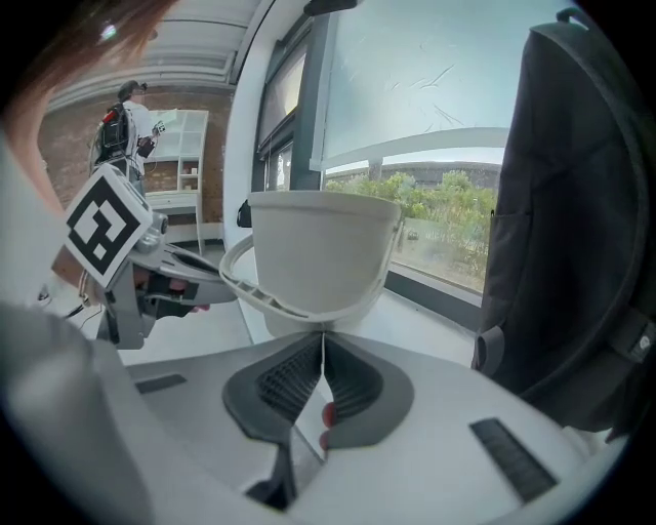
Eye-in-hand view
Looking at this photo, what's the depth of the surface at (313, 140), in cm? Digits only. 56.7
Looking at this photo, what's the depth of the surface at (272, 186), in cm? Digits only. 123.7
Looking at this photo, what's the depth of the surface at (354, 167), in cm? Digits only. 51.1
